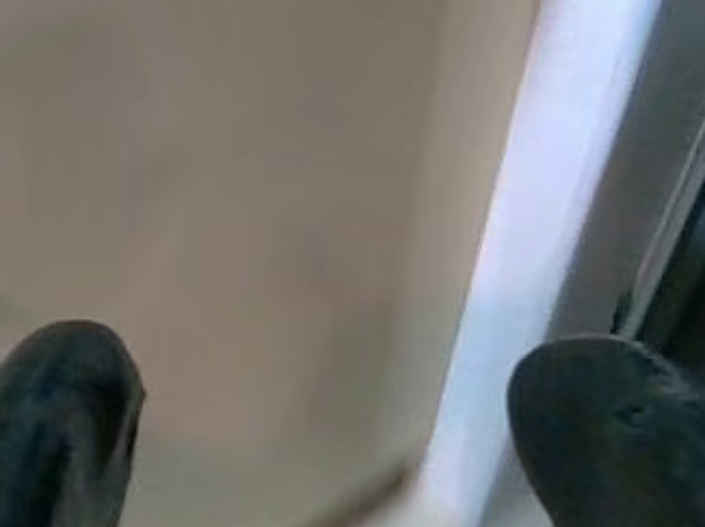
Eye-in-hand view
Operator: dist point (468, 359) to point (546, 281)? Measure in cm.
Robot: My estimate is 12.0 centimeters.
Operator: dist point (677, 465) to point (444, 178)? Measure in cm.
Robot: My estimate is 56.7 centimeters.
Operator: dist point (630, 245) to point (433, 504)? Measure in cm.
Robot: My estimate is 33.9 centimeters.
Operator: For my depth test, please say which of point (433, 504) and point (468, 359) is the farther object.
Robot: The more distant is point (433, 504).
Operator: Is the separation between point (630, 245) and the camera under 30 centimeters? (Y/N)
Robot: N.
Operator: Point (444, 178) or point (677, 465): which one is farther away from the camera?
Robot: Point (444, 178) lies farther out.
